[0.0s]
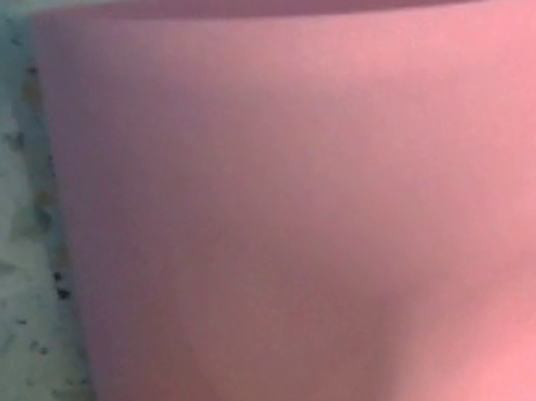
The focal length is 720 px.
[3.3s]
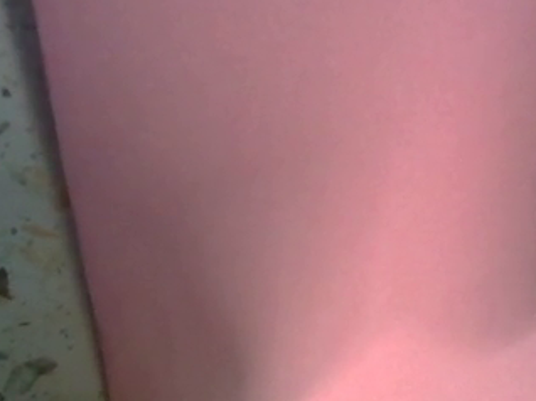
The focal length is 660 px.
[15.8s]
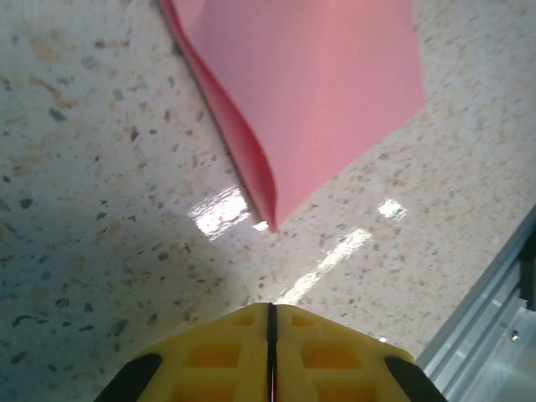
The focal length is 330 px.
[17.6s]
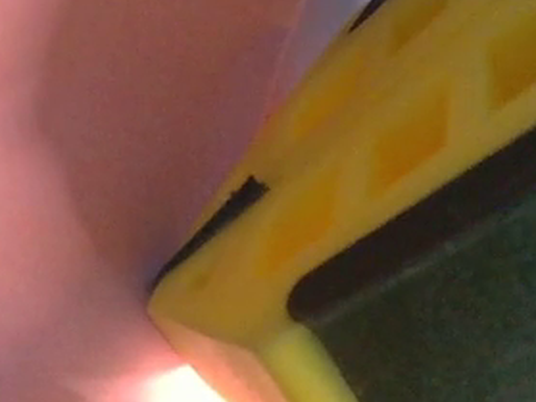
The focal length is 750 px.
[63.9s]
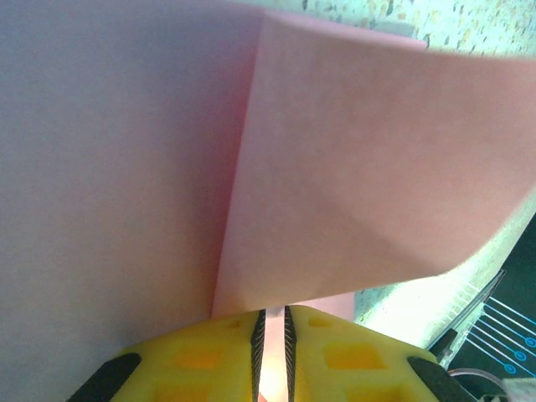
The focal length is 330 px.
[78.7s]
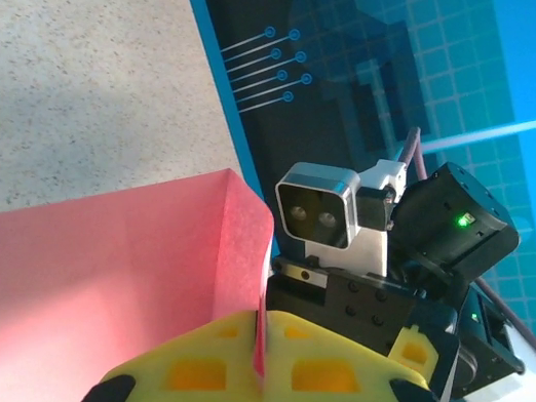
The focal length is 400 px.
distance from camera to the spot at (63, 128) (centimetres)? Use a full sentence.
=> Looking through the camera, the spot at (63, 128) is about 36 cm away.
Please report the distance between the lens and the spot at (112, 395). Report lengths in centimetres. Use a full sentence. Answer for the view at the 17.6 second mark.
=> Along the camera's viewing axis, the spot at (112, 395) is 8 cm out.
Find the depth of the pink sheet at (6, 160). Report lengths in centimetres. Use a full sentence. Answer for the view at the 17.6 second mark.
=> The camera's distance to the pink sheet at (6, 160) comes out to 7 cm.
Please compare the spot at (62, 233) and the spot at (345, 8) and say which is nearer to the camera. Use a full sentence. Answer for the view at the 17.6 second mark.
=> Between the spot at (62, 233) and the spot at (345, 8), the one closer to the camera is the spot at (62, 233).
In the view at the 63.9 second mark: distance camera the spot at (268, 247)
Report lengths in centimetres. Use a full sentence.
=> As far as I can tell, the spot at (268, 247) is 8 cm from the camera.
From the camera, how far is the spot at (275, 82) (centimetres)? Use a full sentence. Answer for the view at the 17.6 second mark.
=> The distance from the camera to the spot at (275, 82) is 9 cm.
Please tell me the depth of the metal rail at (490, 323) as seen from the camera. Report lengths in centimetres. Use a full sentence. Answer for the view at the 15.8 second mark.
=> The camera sees the metal rail at (490, 323) at a depth of 24 cm.
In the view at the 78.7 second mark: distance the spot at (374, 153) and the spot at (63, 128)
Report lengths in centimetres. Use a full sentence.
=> The 3D distance between the spot at (374, 153) and the spot at (63, 128) comes to 47 cm.
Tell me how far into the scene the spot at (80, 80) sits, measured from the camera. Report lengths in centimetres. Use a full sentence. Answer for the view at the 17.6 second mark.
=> The camera's distance to the spot at (80, 80) comes out to 8 cm.
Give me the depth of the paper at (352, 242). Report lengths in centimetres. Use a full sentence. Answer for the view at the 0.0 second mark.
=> The paper at (352, 242) sits 8 cm from the camera.
